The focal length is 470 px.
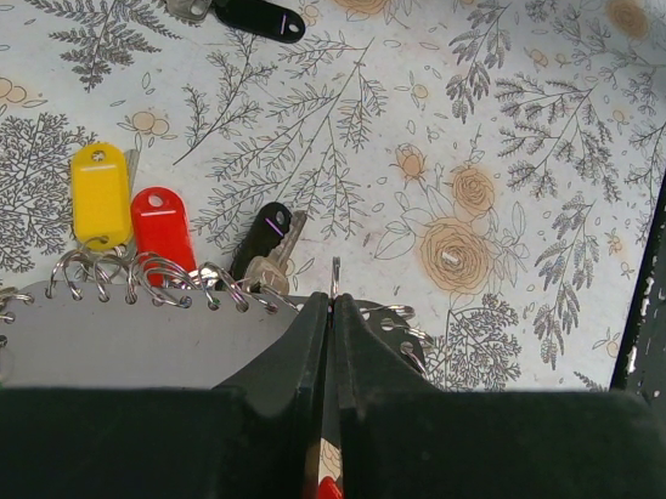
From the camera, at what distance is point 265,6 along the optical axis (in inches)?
9.80

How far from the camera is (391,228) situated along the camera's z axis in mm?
235

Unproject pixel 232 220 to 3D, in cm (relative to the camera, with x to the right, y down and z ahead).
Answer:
(-4.5, -1.3, 21.4)

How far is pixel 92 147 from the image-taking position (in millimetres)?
203

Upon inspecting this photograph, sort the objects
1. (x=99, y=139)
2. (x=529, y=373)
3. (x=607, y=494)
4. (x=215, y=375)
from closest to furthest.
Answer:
(x=607, y=494)
(x=215, y=375)
(x=99, y=139)
(x=529, y=373)

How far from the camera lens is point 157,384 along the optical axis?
158 millimetres

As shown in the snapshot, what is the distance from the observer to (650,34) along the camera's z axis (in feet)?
1.135

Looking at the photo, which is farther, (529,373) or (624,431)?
(529,373)

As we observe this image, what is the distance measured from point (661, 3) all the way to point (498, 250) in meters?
0.284

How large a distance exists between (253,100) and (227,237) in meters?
0.073

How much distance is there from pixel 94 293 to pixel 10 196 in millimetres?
66

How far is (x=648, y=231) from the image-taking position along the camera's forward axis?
286mm

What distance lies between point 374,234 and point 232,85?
0.102 m

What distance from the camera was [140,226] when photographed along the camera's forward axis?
0.645ft

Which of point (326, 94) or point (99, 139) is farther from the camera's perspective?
point (326, 94)

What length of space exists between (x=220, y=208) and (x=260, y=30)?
0.101 metres

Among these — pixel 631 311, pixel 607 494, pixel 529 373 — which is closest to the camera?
pixel 607 494

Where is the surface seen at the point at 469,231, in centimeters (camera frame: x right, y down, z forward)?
(7.2, -1.0, 24.8)

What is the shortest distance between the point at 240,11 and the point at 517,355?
8.89 inches

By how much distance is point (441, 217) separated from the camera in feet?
0.805

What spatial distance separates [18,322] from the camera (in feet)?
0.537

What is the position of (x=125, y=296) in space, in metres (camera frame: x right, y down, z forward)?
(-0.071, 0.016, 0.163)

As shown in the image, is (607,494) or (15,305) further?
(15,305)
